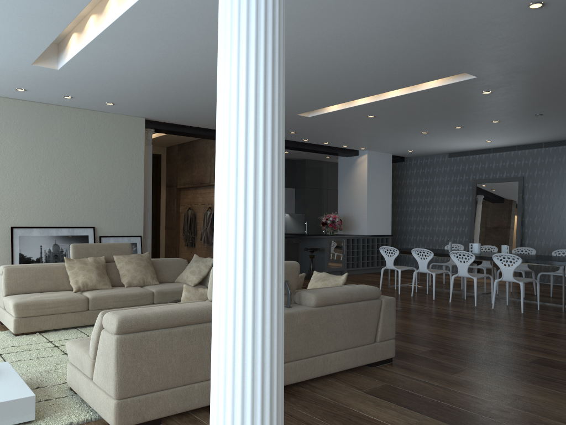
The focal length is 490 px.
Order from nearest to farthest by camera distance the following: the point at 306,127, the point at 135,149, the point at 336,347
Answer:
the point at 336,347 → the point at 135,149 → the point at 306,127

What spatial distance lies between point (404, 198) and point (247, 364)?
12.6 metres

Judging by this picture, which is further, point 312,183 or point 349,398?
point 312,183

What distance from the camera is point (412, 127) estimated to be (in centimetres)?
892

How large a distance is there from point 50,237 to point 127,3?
178 inches

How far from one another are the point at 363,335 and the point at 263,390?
3.20 m

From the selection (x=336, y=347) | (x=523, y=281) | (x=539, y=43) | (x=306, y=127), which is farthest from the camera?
(x=306, y=127)

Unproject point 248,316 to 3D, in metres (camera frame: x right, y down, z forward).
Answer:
(-0.08, 0.24, 1.11)

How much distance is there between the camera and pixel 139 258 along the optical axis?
654cm

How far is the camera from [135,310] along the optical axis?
121 inches

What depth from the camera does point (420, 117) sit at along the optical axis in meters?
8.07

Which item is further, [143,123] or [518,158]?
[518,158]

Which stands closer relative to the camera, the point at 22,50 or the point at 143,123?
the point at 22,50

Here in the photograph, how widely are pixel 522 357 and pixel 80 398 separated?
3872mm

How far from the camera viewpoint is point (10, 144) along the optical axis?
7.09 metres

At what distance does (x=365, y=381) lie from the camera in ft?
12.8

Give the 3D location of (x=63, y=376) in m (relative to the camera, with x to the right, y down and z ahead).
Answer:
(-1.74, 1.30, 3.90)

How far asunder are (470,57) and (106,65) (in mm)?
3968

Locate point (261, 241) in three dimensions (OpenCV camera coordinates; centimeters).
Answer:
(-5, 7, 112)

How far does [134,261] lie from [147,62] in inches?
101

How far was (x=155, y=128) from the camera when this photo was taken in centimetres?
881

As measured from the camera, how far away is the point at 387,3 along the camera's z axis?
3.88m

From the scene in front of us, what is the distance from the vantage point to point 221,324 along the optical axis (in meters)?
1.13
